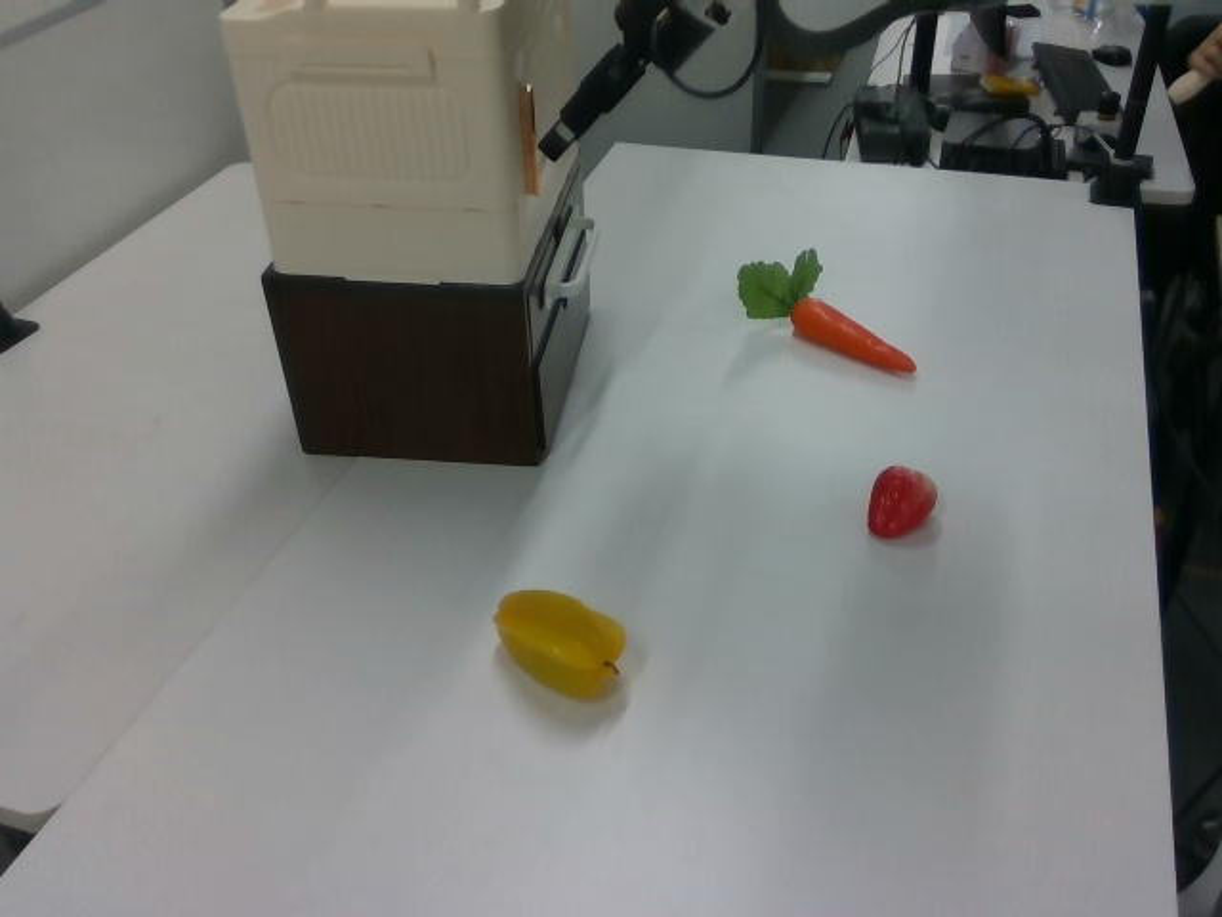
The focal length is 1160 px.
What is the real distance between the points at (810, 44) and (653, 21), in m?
0.168
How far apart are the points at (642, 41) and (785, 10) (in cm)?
17.0
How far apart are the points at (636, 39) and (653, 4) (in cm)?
3.1
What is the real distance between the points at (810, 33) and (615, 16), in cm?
21.1
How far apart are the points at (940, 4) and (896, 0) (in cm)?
3.0
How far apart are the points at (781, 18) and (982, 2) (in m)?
0.138
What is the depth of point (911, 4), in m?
0.816
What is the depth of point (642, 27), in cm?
96.3
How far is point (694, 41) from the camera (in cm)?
97.3
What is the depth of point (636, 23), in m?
0.964
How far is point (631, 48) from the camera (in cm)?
97.3
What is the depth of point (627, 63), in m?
0.981
